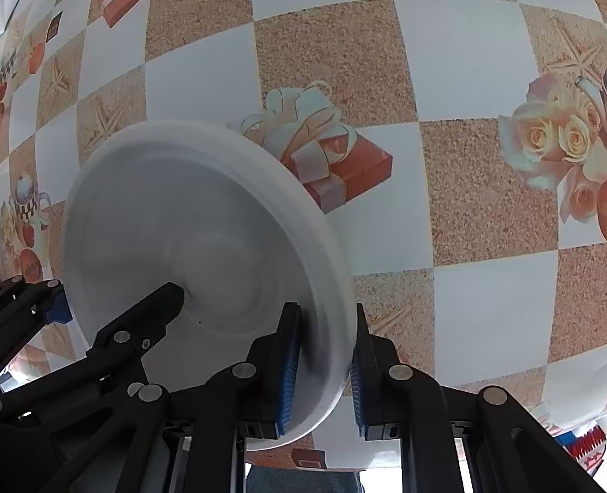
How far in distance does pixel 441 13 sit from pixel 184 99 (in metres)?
0.14

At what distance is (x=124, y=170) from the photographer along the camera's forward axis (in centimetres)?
10.3

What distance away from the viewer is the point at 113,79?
14.6 centimetres

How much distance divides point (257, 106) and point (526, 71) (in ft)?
0.47

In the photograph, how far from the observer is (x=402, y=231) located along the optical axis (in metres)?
0.14

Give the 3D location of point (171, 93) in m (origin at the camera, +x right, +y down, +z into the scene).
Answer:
(-0.074, -0.082, 0.142)

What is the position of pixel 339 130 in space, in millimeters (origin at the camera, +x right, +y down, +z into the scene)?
(16, -53, 134)

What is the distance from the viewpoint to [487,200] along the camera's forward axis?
0.13 m

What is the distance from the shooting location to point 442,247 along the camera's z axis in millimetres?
138

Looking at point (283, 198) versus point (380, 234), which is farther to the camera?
point (380, 234)

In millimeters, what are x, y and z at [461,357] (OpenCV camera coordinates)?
(87, 64, 148)

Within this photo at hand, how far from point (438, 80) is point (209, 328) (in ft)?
0.54

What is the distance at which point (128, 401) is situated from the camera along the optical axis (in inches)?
2.34

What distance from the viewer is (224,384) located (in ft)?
0.23

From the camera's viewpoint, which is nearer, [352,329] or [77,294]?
[352,329]

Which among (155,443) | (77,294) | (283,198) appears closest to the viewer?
(155,443)

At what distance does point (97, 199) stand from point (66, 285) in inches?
2.03

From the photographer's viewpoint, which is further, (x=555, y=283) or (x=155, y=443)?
(x=555, y=283)

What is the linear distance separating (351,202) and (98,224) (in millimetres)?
119

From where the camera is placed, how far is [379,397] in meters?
0.07

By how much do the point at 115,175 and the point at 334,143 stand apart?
97mm

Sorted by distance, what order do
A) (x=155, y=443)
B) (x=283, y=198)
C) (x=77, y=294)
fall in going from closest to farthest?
(x=155, y=443) → (x=283, y=198) → (x=77, y=294)

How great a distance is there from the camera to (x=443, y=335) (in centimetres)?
14.7
